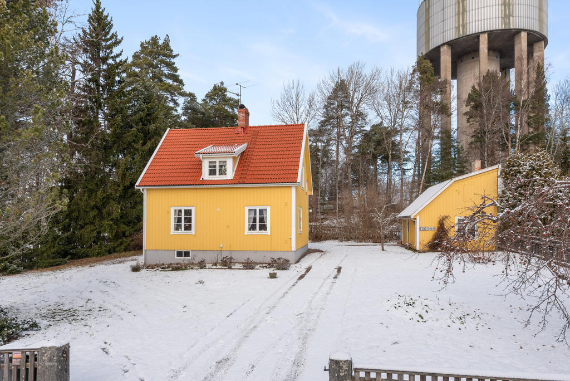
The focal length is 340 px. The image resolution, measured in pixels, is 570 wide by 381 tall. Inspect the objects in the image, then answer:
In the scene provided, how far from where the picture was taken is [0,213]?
664 cm

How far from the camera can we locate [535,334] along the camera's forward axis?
7398mm

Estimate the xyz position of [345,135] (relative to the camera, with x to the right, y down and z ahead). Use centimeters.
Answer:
(593, -544, 3309)

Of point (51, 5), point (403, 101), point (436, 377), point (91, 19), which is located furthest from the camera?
point (403, 101)

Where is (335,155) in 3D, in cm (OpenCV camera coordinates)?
(529, -371, 3541)

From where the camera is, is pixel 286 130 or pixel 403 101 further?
pixel 403 101

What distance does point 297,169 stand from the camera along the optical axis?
16625 millimetres

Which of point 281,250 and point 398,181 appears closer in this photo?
point 281,250

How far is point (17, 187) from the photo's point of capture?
696 centimetres

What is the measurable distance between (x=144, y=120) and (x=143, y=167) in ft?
12.5

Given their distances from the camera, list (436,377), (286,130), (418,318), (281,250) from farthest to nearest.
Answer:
(286,130) → (281,250) → (418,318) → (436,377)

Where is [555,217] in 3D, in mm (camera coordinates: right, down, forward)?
(4486, 447, 5586)

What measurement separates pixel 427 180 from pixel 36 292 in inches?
1169

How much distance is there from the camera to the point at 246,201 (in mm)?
16625

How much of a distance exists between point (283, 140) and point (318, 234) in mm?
13378

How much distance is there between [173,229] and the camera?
17141mm

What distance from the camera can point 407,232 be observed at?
23.6 m

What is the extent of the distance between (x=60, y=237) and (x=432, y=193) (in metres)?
23.0

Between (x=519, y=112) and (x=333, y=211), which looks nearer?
(x=519, y=112)

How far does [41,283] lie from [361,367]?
573 inches

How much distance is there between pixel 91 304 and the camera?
10.1 meters

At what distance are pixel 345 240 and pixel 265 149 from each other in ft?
47.0

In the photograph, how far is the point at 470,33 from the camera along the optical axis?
35.1m
